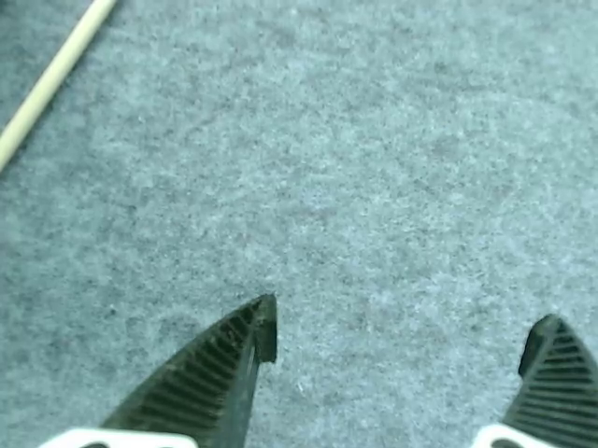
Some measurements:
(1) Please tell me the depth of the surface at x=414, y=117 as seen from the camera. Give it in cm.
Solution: It's roughly 16.6 cm from the lens.
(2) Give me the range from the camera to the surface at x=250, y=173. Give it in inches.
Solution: Roughly 6.1 in from the viewpoint.
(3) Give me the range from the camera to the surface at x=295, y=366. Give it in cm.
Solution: Roughly 14.4 cm from the viewpoint.
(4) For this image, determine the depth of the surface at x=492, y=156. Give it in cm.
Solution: 16.6 cm from the camera.
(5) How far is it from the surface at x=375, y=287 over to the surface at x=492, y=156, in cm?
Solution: It's about 7.1 cm.
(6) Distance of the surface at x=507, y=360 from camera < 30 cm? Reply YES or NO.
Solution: YES.
